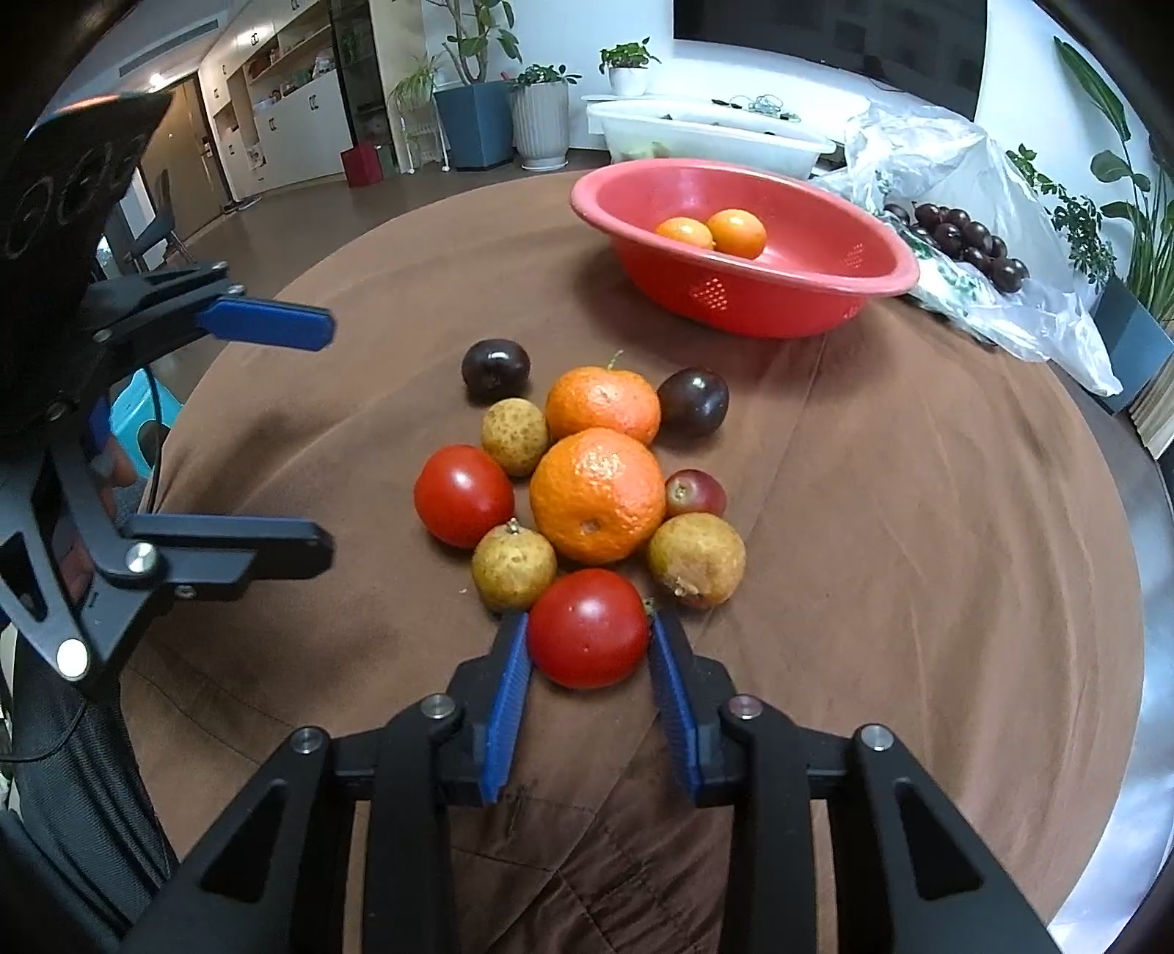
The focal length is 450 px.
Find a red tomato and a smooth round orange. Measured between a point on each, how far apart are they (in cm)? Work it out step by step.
Red tomato: at (588, 624), depth ~ 10.7 cm
Smooth round orange: at (596, 488), depth ~ 11.9 cm
Gap across the image ~ 3.4 cm
Depth gap = 11.9 - 10.7 = 1.2 cm
Straight-line distance = sqrt(gap across the image**2 + depth gap**2) = sqrt(3.4**2 + 1.2**2) = 3.6 cm
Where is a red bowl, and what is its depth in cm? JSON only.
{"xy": [829, 256], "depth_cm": 22.9}
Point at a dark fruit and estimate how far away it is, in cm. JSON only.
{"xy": [495, 369], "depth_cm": 17.1}
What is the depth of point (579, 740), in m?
0.113
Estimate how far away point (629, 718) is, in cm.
11.6
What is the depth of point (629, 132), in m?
0.262
